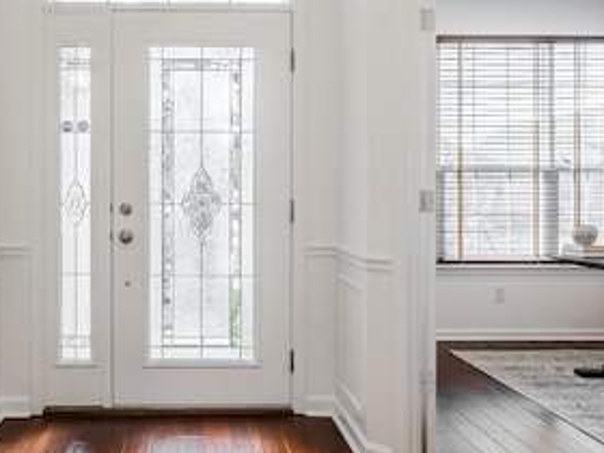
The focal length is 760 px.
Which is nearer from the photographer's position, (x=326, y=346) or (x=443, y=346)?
(x=326, y=346)

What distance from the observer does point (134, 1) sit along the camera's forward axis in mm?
3888

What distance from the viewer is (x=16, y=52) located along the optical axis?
379 centimetres

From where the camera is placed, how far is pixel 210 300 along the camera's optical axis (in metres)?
3.99

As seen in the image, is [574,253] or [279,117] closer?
[279,117]

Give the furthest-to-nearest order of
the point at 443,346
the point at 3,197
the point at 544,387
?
the point at 443,346 > the point at 544,387 > the point at 3,197

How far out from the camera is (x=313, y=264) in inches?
159

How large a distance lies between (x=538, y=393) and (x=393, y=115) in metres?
2.24

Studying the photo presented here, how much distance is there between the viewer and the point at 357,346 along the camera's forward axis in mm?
3590

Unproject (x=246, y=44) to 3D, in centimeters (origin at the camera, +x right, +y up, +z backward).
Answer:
(-29, 95, -394)

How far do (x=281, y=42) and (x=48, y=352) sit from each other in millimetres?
2025

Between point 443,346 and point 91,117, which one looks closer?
point 91,117

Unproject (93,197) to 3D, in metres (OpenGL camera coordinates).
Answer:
(-1.09, 0.15, -3.89)

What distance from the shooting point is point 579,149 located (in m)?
6.14

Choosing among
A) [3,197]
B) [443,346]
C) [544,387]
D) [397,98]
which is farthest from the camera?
[443,346]

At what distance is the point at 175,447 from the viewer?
11.4 ft

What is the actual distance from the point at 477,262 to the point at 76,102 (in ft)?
11.3

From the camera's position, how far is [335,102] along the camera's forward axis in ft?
13.0

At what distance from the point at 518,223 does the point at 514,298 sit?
23.0 inches

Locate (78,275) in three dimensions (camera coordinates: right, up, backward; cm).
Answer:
(-117, -25, -392)

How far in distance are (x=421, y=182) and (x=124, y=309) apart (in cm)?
169

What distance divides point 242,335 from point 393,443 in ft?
3.59

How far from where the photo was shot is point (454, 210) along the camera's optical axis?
240 inches
